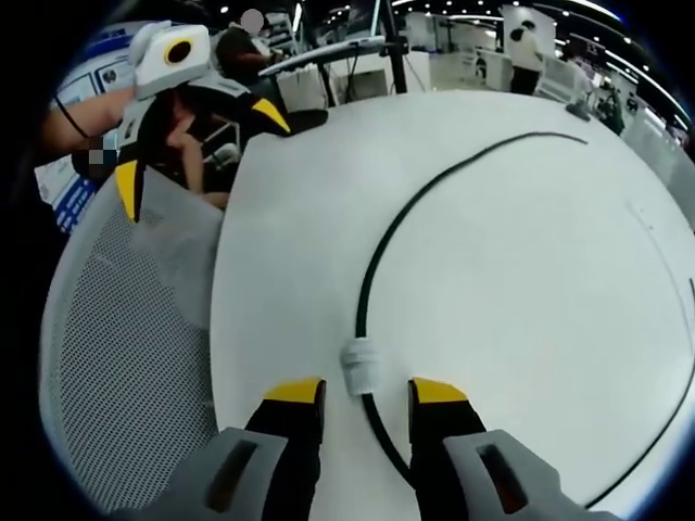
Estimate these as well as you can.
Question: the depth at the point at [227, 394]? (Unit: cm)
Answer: 13.7

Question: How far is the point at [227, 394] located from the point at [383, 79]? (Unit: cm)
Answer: 209.0

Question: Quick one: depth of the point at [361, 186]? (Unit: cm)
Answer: 23.1

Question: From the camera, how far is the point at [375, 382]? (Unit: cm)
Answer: 13.0

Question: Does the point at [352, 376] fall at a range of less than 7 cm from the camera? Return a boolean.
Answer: false

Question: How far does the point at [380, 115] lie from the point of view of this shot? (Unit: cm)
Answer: 34.1

